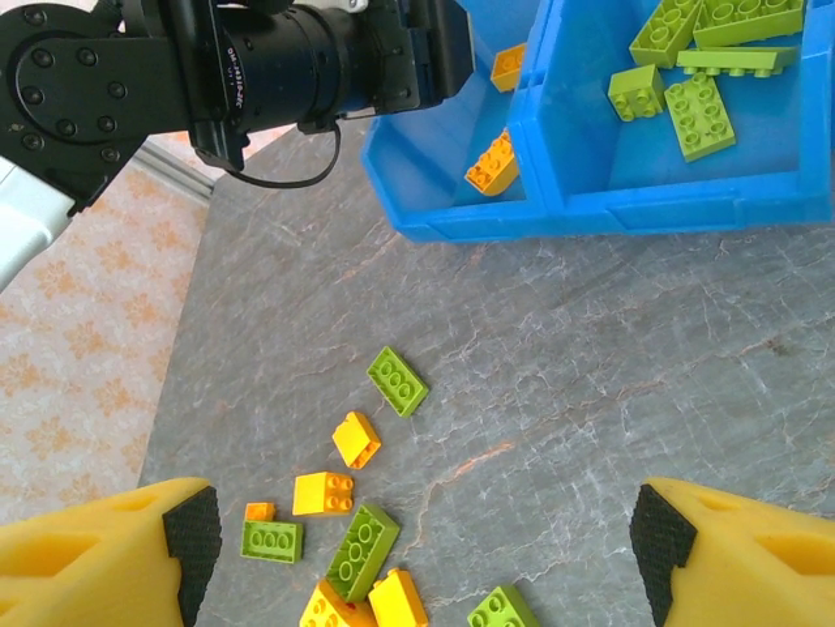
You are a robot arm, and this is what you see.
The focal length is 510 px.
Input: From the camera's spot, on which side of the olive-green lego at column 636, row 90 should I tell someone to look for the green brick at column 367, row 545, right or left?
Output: left
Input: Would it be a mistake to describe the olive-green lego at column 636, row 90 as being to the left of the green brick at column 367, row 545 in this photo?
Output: yes
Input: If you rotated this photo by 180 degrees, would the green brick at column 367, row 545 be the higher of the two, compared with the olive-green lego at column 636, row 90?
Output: yes
